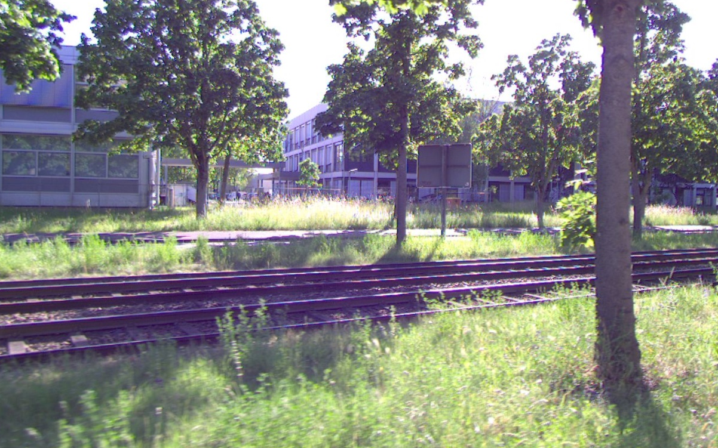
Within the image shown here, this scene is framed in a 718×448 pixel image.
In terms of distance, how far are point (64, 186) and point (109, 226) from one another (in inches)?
528

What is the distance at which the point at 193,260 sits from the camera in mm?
12787

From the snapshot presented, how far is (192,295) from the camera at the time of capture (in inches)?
384

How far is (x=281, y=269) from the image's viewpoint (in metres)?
12.2

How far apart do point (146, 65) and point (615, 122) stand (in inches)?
835

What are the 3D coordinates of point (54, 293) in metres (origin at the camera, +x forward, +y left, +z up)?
(9.77, 5.13, -1.13)

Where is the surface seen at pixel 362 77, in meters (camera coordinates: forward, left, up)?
(15.57, -0.09, 3.77)

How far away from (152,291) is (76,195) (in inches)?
1153

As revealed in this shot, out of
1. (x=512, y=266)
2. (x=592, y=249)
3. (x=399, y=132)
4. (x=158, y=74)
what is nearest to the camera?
(x=592, y=249)

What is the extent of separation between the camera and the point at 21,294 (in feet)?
31.4

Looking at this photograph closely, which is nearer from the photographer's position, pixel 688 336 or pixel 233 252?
pixel 688 336

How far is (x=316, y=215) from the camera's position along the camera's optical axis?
30.0 metres

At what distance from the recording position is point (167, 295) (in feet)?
31.2

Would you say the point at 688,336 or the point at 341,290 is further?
the point at 341,290

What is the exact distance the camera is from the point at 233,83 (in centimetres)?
2406

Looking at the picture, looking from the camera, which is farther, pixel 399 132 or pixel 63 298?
pixel 399 132

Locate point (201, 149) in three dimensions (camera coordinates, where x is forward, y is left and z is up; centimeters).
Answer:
(2705, 734, 334)

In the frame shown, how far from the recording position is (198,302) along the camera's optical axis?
8.92m

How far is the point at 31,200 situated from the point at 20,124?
428 cm

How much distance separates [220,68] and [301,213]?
9.78 metres

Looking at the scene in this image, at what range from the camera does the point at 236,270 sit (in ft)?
41.1

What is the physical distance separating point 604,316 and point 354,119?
12.6 m

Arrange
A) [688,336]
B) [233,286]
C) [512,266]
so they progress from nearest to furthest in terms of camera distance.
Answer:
[688,336], [233,286], [512,266]
